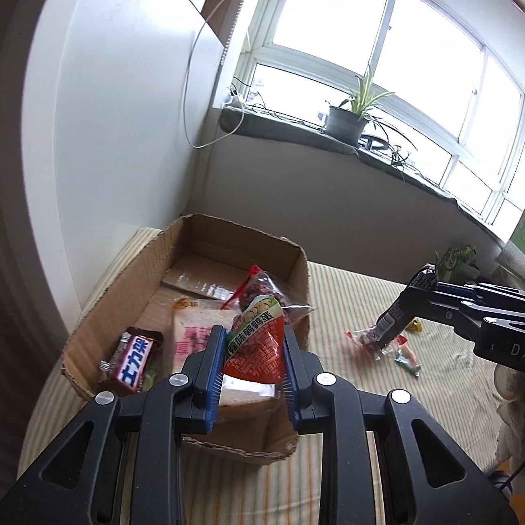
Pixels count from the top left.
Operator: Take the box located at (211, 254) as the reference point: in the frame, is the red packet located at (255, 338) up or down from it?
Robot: Down
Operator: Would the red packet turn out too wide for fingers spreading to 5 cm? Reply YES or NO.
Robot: NO
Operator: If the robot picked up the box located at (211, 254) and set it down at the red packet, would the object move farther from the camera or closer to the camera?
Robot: Closer
